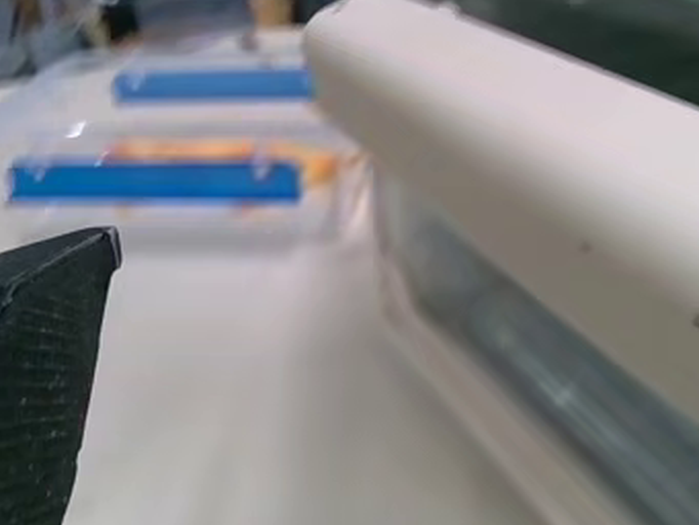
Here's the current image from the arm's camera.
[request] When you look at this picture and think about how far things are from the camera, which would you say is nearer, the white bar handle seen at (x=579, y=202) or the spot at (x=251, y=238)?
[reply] white bar handle seen at (x=579, y=202)
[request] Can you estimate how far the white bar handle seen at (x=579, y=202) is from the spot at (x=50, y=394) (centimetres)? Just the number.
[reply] 6.6
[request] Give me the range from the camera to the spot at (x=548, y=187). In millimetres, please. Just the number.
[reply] 110
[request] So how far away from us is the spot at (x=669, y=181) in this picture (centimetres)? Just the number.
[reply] 9.1
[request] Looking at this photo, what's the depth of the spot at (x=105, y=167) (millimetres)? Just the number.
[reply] 394
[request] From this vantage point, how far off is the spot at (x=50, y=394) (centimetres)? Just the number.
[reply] 8.1
